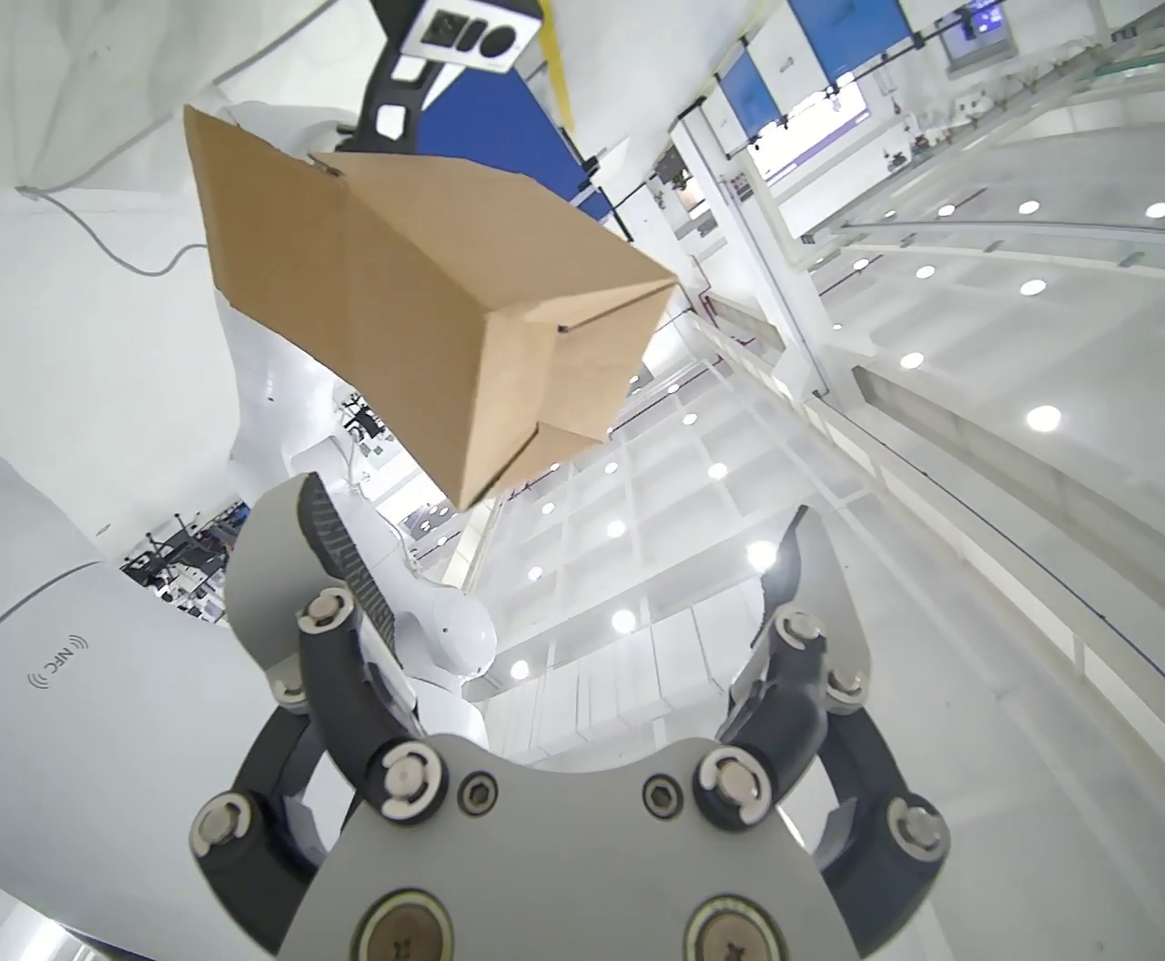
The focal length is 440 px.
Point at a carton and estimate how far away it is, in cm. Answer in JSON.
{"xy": [410, 308], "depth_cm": 12.5}
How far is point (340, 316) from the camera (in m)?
0.15
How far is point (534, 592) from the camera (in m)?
7.22
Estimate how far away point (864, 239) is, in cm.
630.4
